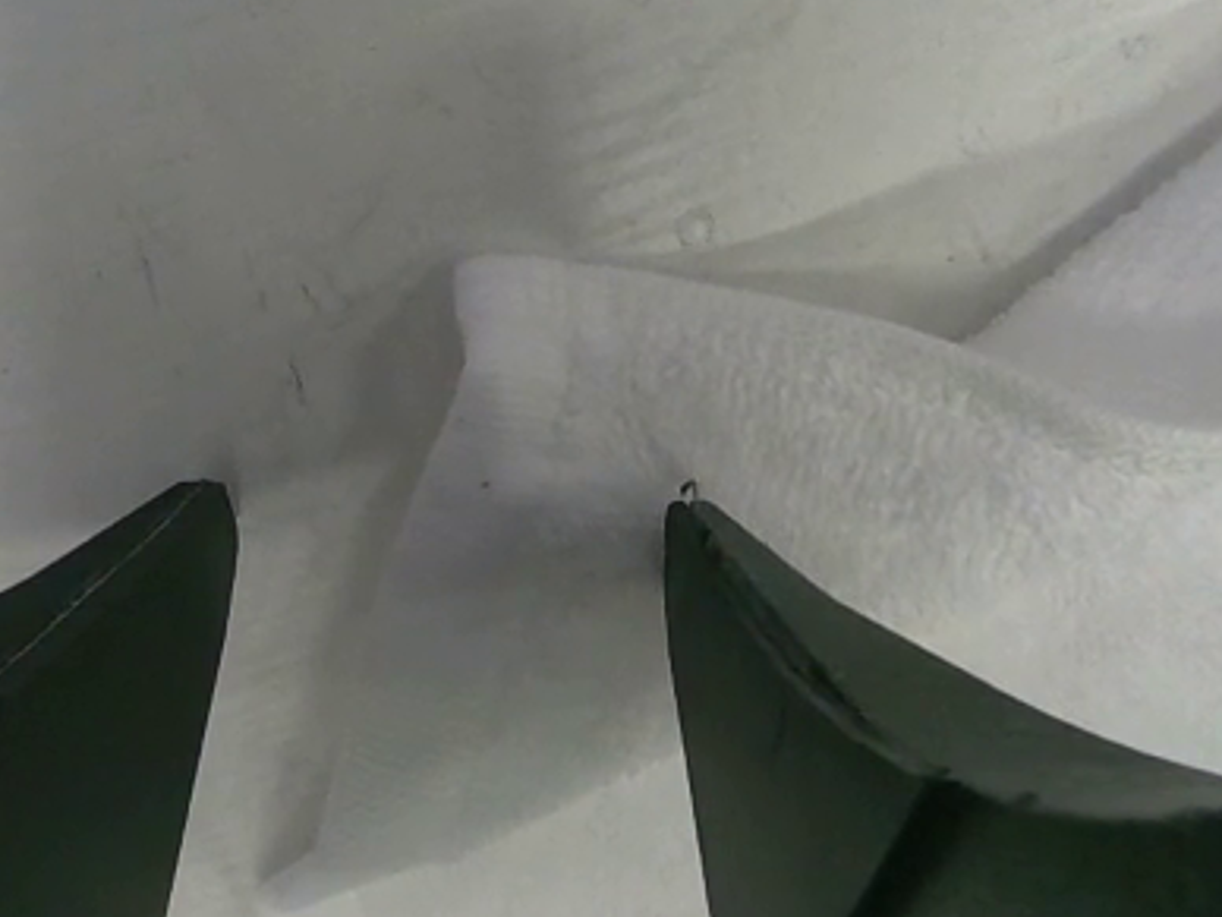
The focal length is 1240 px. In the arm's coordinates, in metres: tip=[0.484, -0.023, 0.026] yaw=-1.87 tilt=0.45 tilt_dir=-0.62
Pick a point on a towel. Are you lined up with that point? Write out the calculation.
Towel: pixel (1179, 505)
Where the gripper would land: (438, 496)
Gap right in the picture ≈ 0.106 m
Gap up in the picture ≈ -0.012 m
Picture right, in the arm's axes = (cos(yaw), sin(yaw)) = (cos(-1.87), sin(-1.87)) = (-0.295, -0.956)
Picture up, in the arm's axes = (-sin(yaw), cos(yaw)) = (0.956, -0.295)
Move = gap right × picture right + gap up × picture up = 0.106 × (-0.295, -0.956) + (-0.012) × (0.956, -0.295) = (-0.043, -0.098) m
Goal = tip + move = (0.484, -0.023) + (-0.043, -0.098) = (0.441, -0.121) m
Length of the move = √((-0.043)² + (-0.098)²) = 0.107 m
Lined up (within 0.02 m)? 0.107 ≥ 0.02, so no
